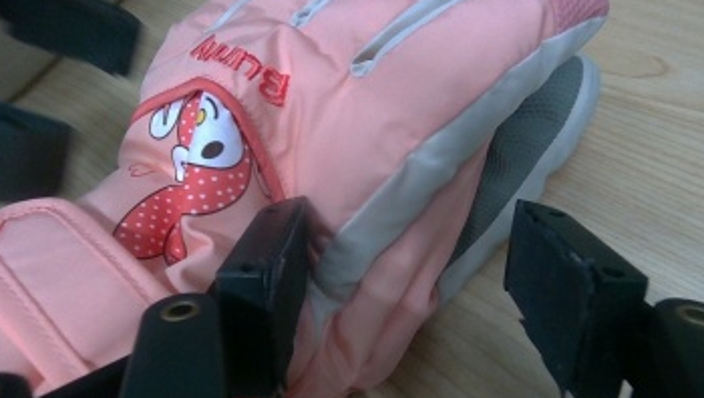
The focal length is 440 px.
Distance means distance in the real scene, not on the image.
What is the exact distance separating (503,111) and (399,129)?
24 mm

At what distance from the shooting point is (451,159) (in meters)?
0.089

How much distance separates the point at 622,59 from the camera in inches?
6.92

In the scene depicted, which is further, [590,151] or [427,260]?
[590,151]

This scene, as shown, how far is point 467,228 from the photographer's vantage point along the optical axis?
0.133 m

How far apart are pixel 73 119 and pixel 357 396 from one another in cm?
19.9

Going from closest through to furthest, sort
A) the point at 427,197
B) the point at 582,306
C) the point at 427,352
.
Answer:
1. the point at 582,306
2. the point at 427,197
3. the point at 427,352

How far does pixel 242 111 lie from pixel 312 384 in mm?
60

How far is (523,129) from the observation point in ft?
0.469

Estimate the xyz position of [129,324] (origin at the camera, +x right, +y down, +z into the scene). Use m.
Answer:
(-0.039, 0.022, 0.077)

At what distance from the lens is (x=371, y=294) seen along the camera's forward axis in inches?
3.72

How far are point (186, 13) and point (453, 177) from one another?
21.3 cm

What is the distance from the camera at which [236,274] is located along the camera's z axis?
0.068 m

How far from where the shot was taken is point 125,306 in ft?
0.258

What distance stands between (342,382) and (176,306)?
0.046 meters

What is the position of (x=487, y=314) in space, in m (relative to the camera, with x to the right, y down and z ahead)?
(0.045, 0.039, 0.143)

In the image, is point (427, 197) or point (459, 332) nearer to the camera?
point (427, 197)

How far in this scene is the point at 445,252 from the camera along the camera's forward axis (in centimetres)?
10.7

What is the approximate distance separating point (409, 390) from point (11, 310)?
108 mm

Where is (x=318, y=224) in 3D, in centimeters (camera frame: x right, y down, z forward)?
(-0.7, 0.5, 9.5)

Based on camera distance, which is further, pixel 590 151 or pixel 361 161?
pixel 590 151

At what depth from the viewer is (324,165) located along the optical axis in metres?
0.093

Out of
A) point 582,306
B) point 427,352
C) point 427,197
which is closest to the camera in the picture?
point 582,306
